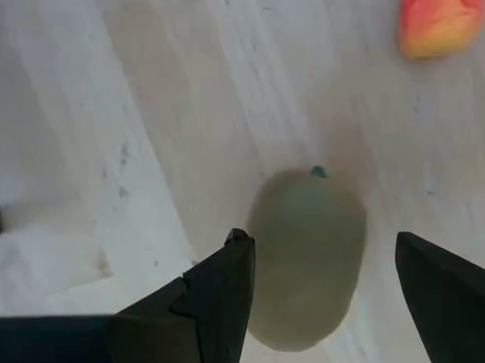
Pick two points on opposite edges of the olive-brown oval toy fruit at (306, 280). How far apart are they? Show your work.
Real size ≈ 7.4 cm
Endpoints: (306, 169), (306, 348)
Apparent size = 348 - 169 = 179 px
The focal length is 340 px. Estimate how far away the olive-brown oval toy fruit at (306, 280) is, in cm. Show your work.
Depth = focal length × real size / apparent size = 340 × 7.4 / 179 = 14.1 cm
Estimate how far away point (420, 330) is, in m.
0.09
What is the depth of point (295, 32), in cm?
13.5
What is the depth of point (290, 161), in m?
0.15
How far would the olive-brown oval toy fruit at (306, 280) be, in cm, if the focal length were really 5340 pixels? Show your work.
Depth = focal length × real size / apparent size = 5340 × 7.4 / 179 = 220.8 cm
